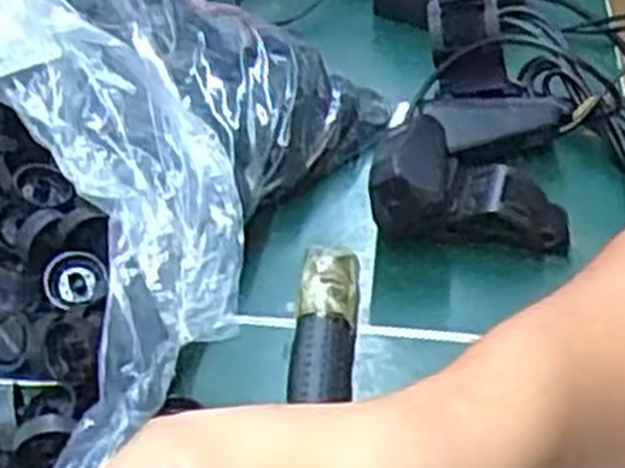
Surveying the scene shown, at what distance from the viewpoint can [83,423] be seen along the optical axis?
360 millimetres

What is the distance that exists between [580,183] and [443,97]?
0.277 feet

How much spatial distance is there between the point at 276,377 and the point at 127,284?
3.51 inches

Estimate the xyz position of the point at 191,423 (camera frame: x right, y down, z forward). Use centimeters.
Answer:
(-3.1, 4.9, 25.8)

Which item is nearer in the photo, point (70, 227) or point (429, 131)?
point (70, 227)

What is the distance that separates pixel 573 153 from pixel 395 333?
16.4cm

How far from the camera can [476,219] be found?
443 millimetres

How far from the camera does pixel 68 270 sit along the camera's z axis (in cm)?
42.8

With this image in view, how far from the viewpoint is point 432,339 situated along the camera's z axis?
42.2 cm

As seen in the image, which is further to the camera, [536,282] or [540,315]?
[536,282]

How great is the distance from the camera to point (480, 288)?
1.460ft

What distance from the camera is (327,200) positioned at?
493 millimetres

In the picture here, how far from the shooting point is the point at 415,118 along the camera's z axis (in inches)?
19.10

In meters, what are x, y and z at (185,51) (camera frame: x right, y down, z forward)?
(-0.064, -0.091, 0.486)

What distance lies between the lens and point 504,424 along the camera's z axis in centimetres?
27.4

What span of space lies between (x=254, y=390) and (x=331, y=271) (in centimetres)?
6.2

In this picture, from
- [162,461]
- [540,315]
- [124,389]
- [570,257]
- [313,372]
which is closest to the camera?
[162,461]

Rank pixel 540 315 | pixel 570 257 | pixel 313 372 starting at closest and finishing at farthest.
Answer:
pixel 540 315 < pixel 313 372 < pixel 570 257

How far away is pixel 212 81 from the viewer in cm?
46.7

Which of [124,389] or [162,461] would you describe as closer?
[162,461]

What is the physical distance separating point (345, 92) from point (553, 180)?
4.65 inches

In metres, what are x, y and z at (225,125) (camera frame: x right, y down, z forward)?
(-0.040, -0.050, 0.447)

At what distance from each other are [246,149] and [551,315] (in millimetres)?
184
